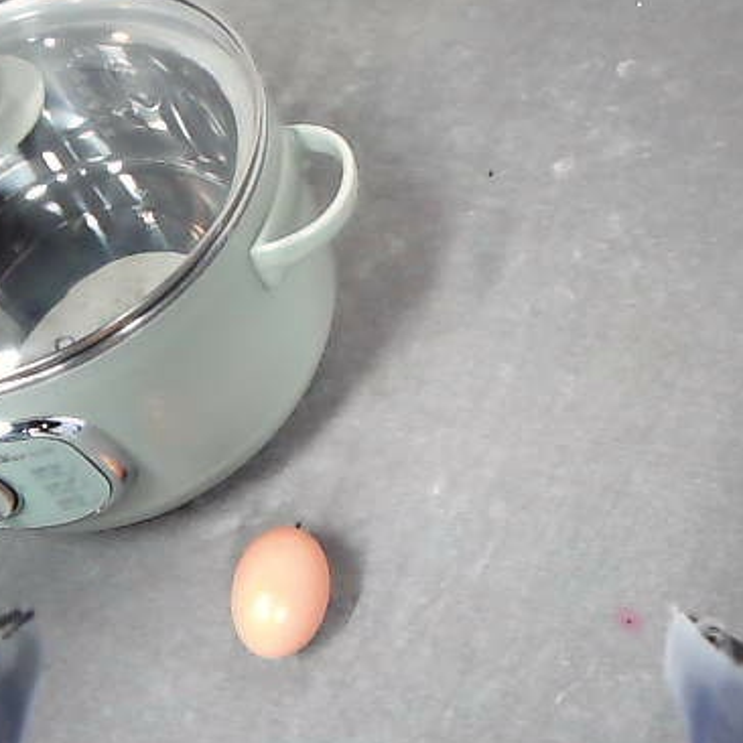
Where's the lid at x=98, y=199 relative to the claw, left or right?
left
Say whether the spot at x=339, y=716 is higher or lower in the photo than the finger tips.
The spot at x=339, y=716 is lower in the photo.
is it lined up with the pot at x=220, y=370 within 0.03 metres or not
nope
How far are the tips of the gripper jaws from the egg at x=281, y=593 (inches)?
Something like 10 inches.
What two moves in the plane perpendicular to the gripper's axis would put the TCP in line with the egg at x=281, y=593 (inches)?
Move 2 inches left and 5 inches down.
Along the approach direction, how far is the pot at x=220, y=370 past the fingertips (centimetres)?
Still 25 centimetres.
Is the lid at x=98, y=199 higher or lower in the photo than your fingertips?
In the photo, the lid at x=98, y=199 appears higher than the fingertips.
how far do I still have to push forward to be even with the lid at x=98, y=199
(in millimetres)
Close to 383 millimetres.
